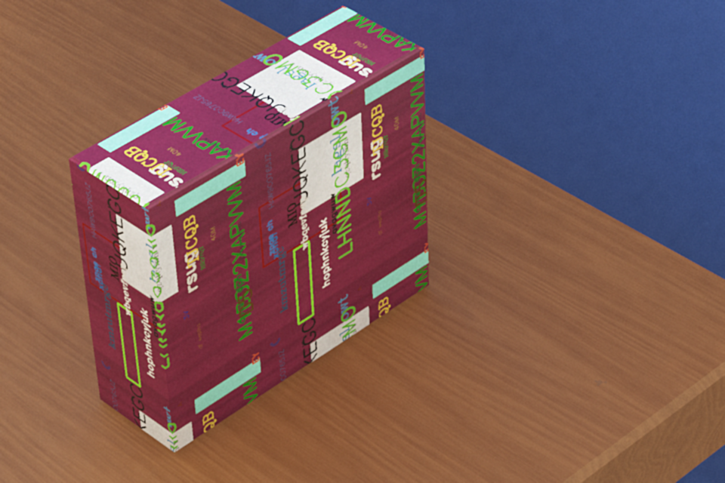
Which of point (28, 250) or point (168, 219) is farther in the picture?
point (28, 250)

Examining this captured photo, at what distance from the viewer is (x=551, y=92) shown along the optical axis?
0.769m

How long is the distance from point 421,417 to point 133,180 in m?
0.100

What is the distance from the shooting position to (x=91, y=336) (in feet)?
2.121

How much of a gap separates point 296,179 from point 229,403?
2.40 inches

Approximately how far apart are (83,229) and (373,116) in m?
0.076

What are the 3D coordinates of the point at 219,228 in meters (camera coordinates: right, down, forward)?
(-0.034, -0.003, 0.584)

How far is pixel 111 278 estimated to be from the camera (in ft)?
1.941

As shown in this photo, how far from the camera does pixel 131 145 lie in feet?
1.909

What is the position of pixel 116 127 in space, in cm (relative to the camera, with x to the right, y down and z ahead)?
(-7.1, -3.3, 72.0)

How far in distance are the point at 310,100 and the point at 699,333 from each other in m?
0.123

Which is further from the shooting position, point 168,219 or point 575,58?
point 575,58

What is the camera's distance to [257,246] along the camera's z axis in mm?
598

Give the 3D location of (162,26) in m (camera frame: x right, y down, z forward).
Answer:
(-0.061, -0.066, 0.762)

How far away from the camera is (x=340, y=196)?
24.14 inches

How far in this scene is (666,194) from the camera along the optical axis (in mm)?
752

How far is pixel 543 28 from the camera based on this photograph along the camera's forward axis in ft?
2.487

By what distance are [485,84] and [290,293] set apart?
0.196 m

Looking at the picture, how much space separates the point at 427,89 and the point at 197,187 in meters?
0.253

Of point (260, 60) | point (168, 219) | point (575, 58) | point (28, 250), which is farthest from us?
point (575, 58)

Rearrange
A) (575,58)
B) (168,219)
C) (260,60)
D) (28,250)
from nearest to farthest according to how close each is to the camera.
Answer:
(168,219) < (260,60) < (28,250) < (575,58)

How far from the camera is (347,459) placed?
0.607m

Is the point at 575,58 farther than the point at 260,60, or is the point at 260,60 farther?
the point at 575,58
